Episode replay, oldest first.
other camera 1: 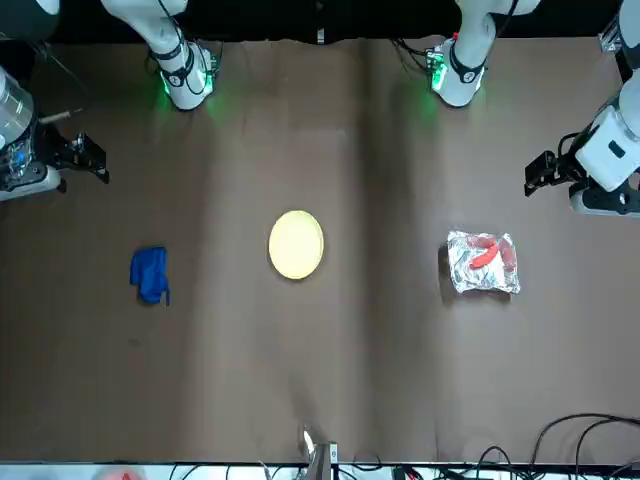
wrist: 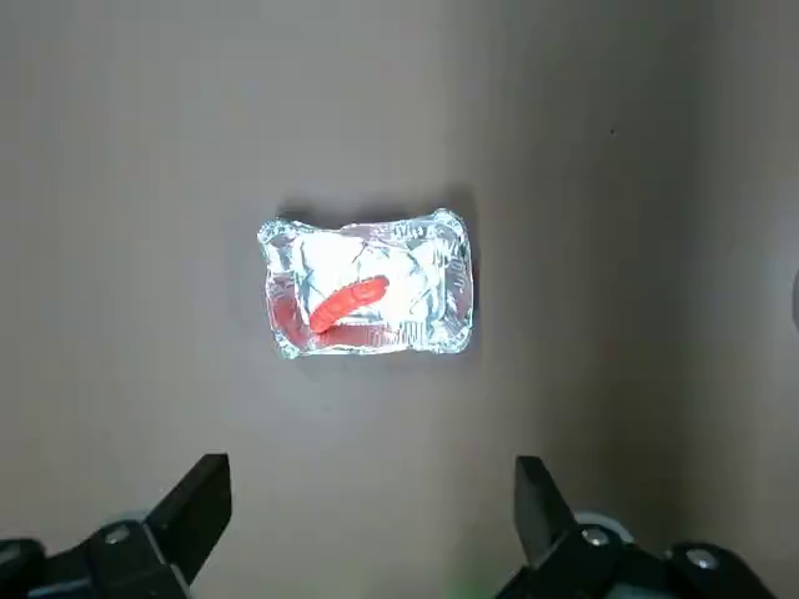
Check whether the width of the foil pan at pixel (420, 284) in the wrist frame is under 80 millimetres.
No
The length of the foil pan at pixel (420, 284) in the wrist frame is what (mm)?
231
